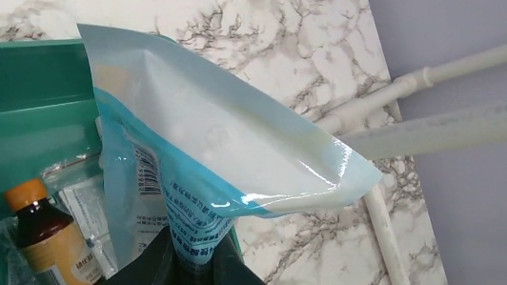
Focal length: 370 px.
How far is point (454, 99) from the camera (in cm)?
59.3
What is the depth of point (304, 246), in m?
0.485
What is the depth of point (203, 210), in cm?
10.2
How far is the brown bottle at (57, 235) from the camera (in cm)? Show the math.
Actual size ≈ 4.1 cm
Opposite edges: (24, 254), (76, 225)
Size in pixels = sqrt((76 - 24)^2 + (254 - 225)^2) = 60 px
Depth = focal length * actual size / size in pixels = 370 * 4.1 / 60 = 25.3 cm
